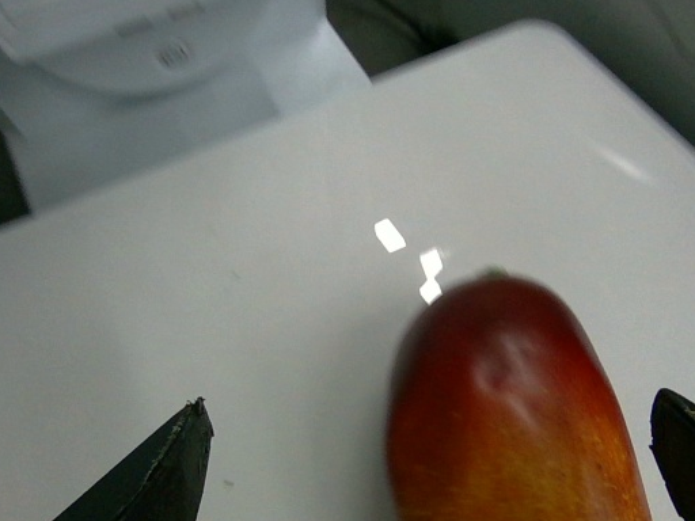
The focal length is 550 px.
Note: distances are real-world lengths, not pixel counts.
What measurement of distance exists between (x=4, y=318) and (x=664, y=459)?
0.210m

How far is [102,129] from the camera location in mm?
274

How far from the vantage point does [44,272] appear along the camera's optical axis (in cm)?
21.1

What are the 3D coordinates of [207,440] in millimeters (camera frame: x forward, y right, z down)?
(99, -25, 33)

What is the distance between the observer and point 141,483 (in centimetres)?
7.7

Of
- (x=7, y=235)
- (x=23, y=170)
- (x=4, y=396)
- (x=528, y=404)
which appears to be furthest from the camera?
(x=23, y=170)

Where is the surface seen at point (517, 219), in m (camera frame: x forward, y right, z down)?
(0.219, 0.069, -0.017)

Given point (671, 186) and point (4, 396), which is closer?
point (4, 396)

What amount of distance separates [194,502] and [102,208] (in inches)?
6.39

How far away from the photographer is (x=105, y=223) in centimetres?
22.1

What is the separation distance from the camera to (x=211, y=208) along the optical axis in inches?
8.80

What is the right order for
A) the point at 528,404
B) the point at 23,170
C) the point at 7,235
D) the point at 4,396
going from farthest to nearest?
the point at 23,170 → the point at 7,235 → the point at 4,396 → the point at 528,404

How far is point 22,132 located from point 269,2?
13.5 centimetres

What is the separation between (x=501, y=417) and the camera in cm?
11.3

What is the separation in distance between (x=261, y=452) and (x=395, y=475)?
6.7cm

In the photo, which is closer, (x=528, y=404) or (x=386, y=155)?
(x=528, y=404)

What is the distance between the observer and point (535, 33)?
26.3 centimetres

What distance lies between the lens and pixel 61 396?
187mm

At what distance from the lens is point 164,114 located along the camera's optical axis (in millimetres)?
268

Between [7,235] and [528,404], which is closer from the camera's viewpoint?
[528,404]

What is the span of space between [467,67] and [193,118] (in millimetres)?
131

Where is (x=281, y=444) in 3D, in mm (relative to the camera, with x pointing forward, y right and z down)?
(174, -21, 59)

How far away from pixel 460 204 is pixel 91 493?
17.7cm
